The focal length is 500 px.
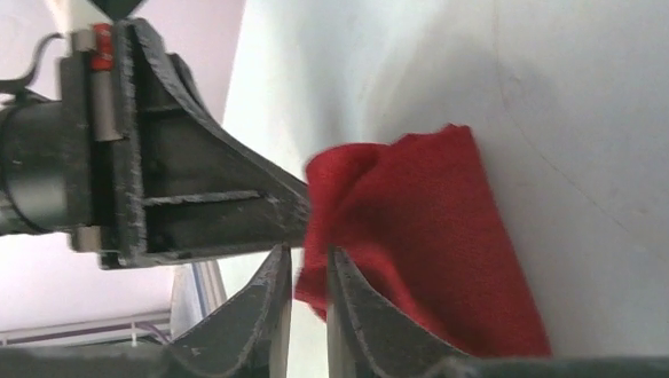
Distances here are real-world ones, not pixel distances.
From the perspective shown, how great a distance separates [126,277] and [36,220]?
472mm

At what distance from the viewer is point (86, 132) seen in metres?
0.185

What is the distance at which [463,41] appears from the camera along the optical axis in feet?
0.508

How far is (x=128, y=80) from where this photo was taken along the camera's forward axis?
193 millimetres

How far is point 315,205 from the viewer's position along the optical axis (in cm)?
16.1

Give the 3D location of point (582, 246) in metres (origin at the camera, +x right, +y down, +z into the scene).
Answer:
(0.059, 0.014, 0.120)

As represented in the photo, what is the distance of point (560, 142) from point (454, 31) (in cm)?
5.5

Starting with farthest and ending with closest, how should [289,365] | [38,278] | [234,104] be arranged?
[38,278]
[234,104]
[289,365]

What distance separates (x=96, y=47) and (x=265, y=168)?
8.2 cm

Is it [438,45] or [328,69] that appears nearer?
[438,45]

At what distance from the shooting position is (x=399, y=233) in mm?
150

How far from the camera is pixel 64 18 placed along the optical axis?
218 mm

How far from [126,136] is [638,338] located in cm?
17.6

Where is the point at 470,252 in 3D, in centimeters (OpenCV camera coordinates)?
(3.7, 1.8, 13.9)

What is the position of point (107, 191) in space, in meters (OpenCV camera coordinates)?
(-0.091, 0.001, 0.193)

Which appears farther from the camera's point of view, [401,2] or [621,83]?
[401,2]

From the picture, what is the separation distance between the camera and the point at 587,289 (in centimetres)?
11.9

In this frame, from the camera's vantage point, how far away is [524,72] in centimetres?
13.5

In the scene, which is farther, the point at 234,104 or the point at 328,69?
the point at 234,104

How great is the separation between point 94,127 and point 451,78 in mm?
136

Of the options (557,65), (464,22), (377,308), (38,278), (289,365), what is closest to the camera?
(377,308)

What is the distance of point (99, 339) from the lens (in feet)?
2.190
